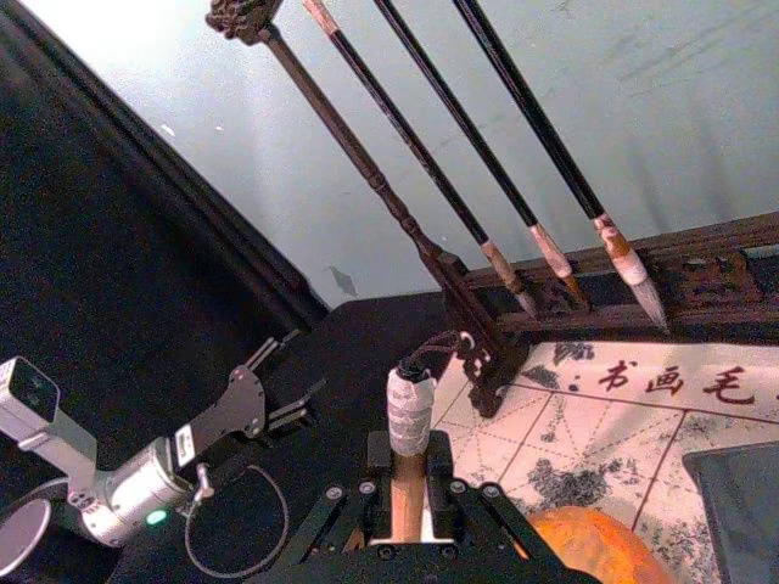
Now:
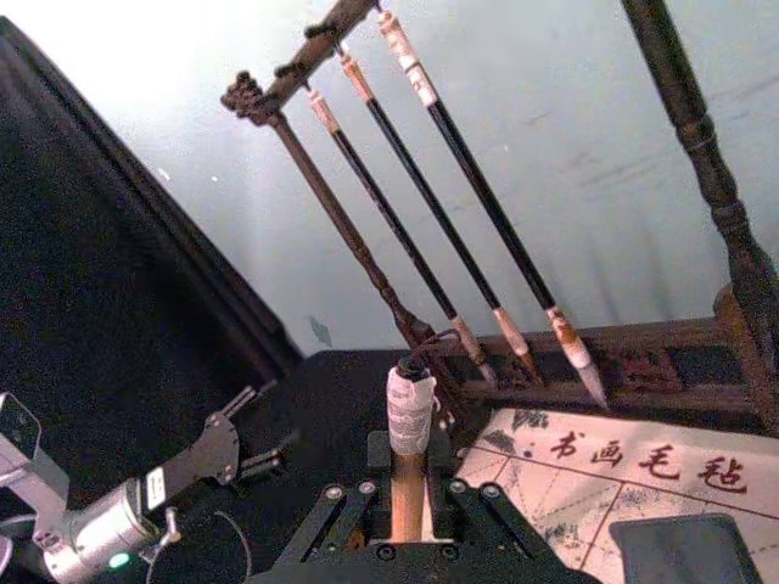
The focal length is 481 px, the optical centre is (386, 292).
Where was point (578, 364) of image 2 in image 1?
[632, 280]
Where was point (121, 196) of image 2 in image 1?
[127, 158]
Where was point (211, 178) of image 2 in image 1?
[215, 128]
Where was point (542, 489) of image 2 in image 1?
[592, 424]
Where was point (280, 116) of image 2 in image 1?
[272, 28]
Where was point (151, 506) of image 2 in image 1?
[182, 463]
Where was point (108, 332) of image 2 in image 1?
[132, 298]
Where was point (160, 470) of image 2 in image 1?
[188, 427]
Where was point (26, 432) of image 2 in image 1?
[43, 395]
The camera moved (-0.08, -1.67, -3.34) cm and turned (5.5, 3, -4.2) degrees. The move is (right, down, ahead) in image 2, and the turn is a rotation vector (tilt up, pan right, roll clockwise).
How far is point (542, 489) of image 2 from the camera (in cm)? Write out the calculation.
Match in image 1: (592, 424)
Lens distortion: small
Corrected for the turn = (592, 424) rotated by (-5.5, -3, 4.2) degrees = (557, 486)
Parallax in x = 557 − 542 = 15 px
Pixels from centre = 557 − 386 = 171 px
Depth = (focal length × move right − pixels from centre × move ahead) ÷ parallax = (481 × (-0.08) − 171 × (-3.34)) ÷ 15 = (-38.48 − (-571.14)) ÷ 15 = 532.66 ÷ 15 = 35.5 cm
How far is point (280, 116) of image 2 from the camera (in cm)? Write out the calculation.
Match in image 1: (272, 28)
Lens distortion: small
Corrected for the turn = (272, 28) rotated by (-5.5, -3, 4.2) degrees = (269, 74)
Parallax in y = 74 − 116 = -42 px
Pixels from centre = 74 − 292 = -218 px
Depth = (focal length × move down − pixels from centre × move ahead) ÷ parallax = (481 × (-1.67) − (-218) × (-3.34)) ÷ (-42) = (-803.27 − 728.12) ÷ (-42) = -1531.39 ÷ (-42) = 36.5 cm
